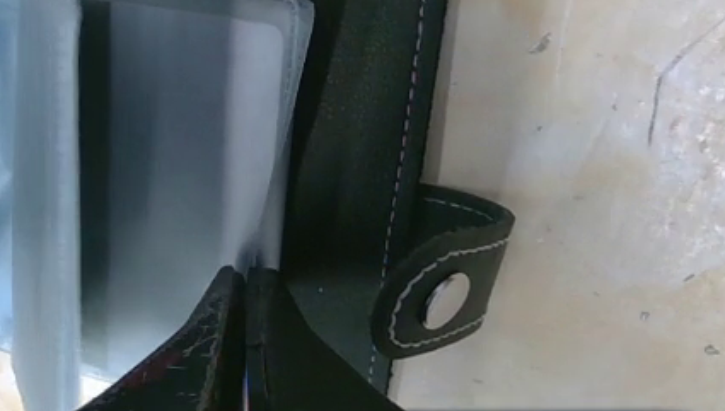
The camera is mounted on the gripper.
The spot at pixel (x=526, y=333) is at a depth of 0.151 m.
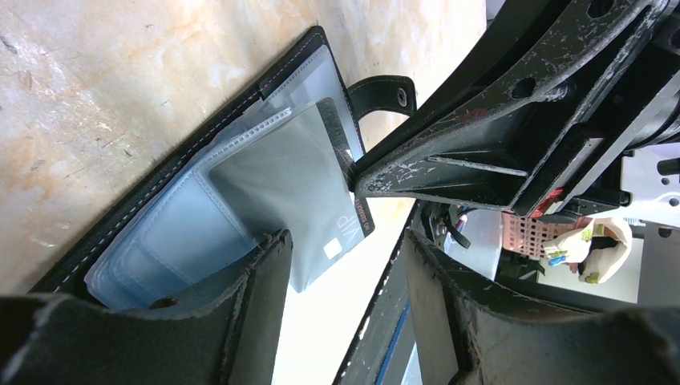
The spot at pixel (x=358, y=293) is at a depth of 0.246 m.
